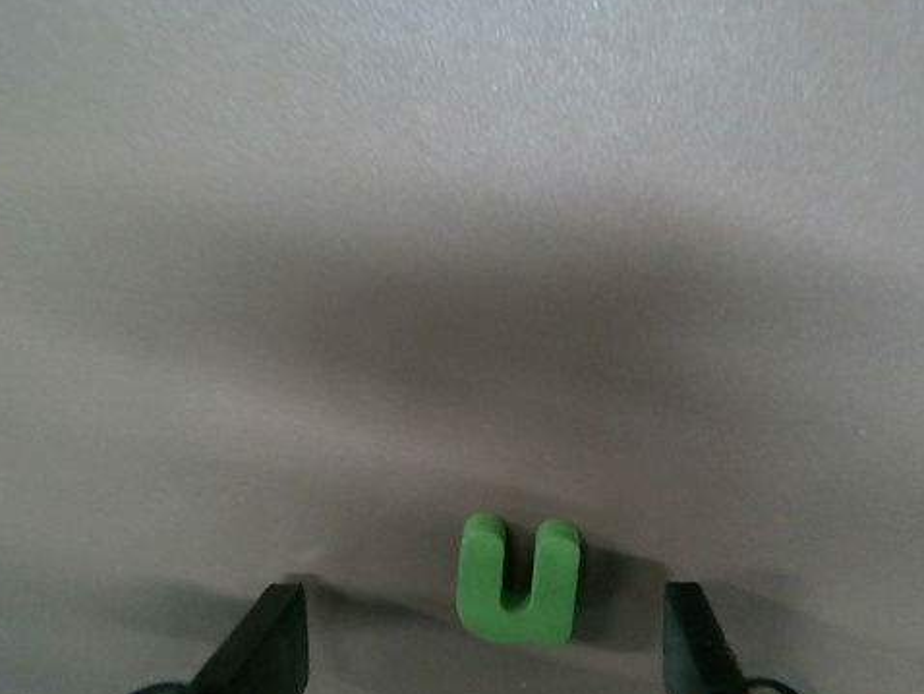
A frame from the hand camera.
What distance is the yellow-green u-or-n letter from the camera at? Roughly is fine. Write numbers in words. fifteen centimetres
